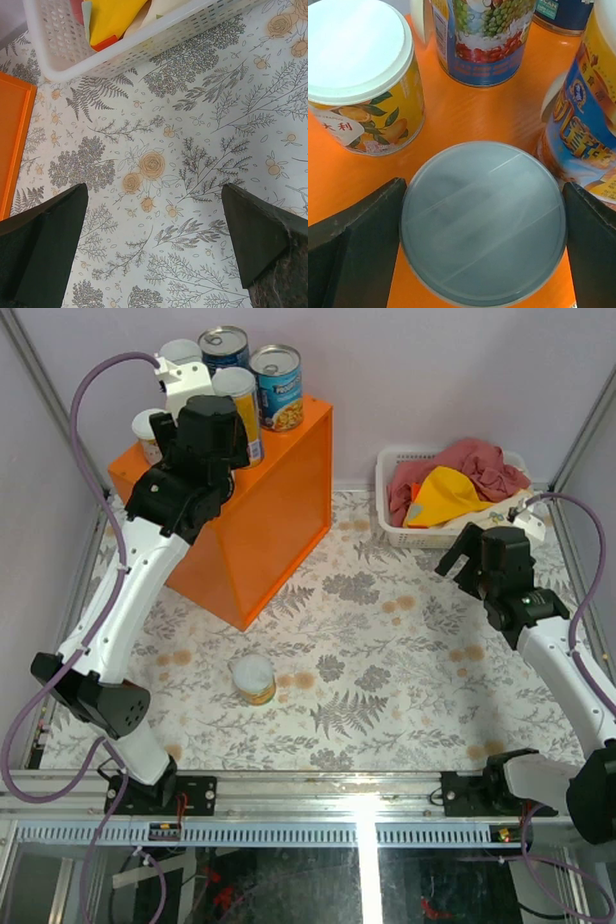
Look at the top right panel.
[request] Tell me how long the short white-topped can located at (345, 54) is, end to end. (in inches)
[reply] 4
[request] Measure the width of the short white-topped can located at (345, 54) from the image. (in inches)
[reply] 3
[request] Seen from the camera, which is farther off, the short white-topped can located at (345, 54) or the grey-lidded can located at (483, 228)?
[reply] short white-topped can
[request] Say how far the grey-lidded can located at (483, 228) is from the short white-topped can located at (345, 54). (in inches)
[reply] 4
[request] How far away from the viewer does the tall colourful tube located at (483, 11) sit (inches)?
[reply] 7
